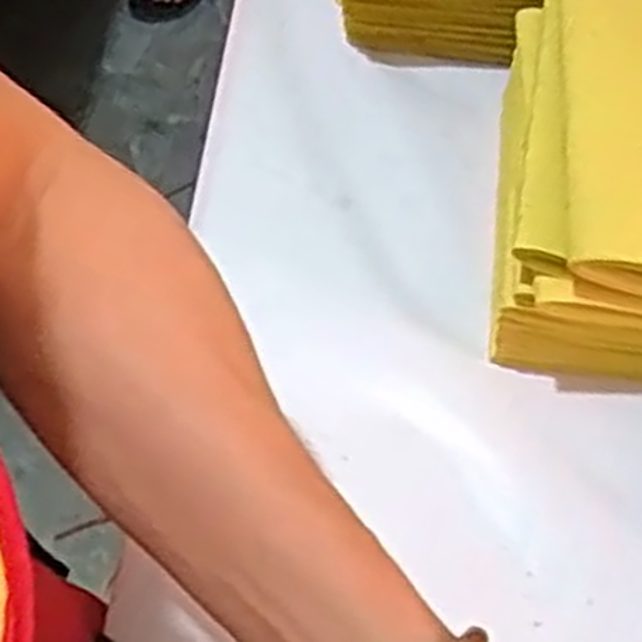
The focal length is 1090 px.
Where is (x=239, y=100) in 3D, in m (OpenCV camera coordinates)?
(-0.043, -0.116, 0.567)

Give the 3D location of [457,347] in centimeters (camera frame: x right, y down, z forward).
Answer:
(6.1, 1.2, 48.8)

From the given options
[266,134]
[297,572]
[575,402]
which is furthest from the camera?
[266,134]

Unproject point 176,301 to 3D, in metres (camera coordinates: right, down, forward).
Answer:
(-0.044, -0.007, 0.342)

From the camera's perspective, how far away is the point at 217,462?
0.326 meters

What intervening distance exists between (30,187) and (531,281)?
197 mm

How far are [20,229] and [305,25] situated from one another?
0.330 meters

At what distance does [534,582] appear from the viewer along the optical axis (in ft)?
1.416

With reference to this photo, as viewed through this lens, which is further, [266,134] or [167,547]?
[266,134]

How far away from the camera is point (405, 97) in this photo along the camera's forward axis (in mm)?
576

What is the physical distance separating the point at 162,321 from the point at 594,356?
0.677 feet

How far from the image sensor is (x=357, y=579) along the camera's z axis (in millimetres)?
317

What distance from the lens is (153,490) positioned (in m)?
0.331

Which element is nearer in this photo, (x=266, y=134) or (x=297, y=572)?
(x=297, y=572)

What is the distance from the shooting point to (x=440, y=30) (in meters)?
0.572

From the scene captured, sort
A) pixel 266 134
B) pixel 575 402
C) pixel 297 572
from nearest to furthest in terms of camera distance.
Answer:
pixel 297 572, pixel 575 402, pixel 266 134

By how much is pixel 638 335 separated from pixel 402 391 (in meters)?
0.104

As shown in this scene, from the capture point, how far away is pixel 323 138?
1.827ft

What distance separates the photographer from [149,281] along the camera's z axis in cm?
34.0

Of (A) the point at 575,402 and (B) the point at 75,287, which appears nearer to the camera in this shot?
(B) the point at 75,287

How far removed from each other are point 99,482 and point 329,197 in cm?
23.6

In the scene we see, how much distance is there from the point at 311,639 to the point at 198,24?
1.793 meters

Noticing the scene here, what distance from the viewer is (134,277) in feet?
1.109
